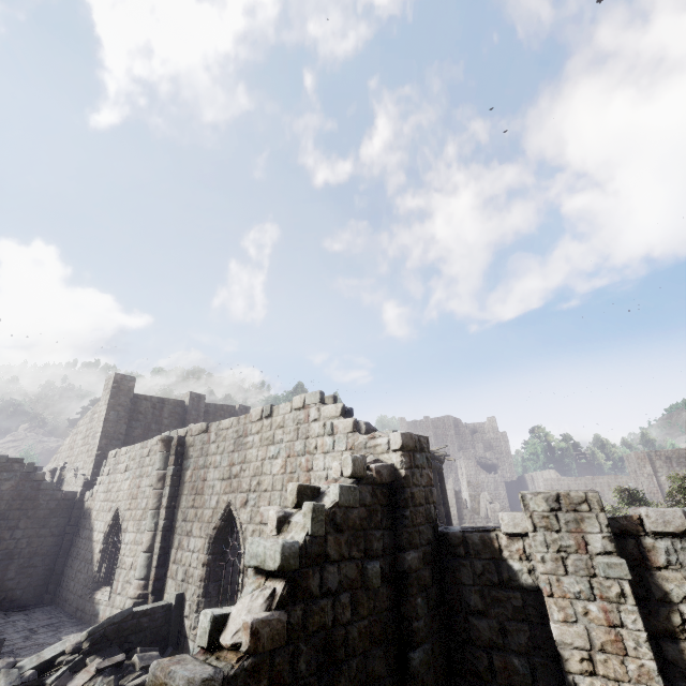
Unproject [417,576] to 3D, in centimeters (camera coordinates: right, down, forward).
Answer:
(139, 436, 642)

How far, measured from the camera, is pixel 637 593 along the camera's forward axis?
5.77 m

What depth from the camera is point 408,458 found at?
732cm

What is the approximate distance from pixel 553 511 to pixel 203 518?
33.1ft

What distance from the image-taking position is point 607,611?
5.56m

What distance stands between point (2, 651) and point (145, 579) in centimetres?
494

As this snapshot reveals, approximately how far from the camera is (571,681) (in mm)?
5449

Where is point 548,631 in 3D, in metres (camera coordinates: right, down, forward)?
(3.63, 5.10, 6.06)

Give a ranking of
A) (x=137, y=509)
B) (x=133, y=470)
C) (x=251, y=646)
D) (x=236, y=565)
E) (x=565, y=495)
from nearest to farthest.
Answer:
(x=251, y=646)
(x=565, y=495)
(x=137, y=509)
(x=133, y=470)
(x=236, y=565)

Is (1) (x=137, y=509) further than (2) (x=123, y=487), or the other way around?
(2) (x=123, y=487)

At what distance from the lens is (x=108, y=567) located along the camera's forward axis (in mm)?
14914

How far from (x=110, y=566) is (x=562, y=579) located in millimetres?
17170

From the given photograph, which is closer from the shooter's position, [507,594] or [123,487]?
[507,594]

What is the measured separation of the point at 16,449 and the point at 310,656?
83258 mm

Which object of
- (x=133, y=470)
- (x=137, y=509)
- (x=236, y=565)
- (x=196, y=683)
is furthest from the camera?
(x=236, y=565)

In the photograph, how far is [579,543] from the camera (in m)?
6.01

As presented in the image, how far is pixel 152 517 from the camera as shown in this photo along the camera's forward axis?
1223 centimetres

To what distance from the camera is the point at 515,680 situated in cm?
602

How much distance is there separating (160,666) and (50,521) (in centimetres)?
1934

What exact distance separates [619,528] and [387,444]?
14.3 feet

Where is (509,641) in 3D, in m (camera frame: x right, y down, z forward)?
(3.03, 5.42, 6.23)

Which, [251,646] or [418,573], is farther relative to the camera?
[418,573]

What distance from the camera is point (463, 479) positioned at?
5909cm
